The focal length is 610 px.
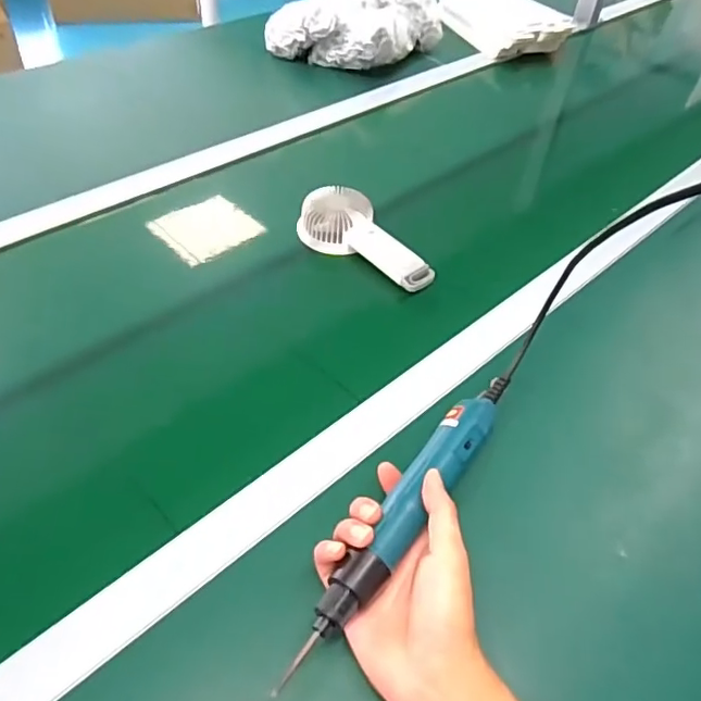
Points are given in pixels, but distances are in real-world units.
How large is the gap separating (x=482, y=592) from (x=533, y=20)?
960mm

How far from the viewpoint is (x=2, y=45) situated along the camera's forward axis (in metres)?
2.132

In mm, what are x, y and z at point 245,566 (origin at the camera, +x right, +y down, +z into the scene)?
(-74, 153, 445)

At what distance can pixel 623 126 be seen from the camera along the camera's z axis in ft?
5.079

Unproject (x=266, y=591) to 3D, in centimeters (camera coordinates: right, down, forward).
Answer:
(-5.8, 16.7, 43.6)

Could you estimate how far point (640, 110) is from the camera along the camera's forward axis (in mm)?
1556

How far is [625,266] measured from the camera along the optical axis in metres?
0.688

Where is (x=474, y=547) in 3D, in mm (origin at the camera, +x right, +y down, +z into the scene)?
(108, 169, 537)

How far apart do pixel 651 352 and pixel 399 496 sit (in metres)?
0.348

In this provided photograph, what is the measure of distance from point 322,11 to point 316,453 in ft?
2.368

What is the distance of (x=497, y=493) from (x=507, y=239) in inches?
39.98

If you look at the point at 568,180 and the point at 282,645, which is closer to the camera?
the point at 282,645

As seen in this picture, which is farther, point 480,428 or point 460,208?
point 460,208

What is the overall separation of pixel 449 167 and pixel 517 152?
260mm

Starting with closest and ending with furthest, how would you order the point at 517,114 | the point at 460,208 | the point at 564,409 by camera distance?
the point at 564,409 < the point at 517,114 < the point at 460,208

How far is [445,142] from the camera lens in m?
1.123

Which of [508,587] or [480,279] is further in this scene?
[480,279]

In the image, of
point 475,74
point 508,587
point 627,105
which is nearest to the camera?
point 508,587

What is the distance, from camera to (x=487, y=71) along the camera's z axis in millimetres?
1051

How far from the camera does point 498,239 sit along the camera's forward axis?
1454mm

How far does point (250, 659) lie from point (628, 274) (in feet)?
1.832

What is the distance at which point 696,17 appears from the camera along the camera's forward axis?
2097 millimetres

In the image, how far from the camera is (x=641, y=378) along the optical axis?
595 millimetres
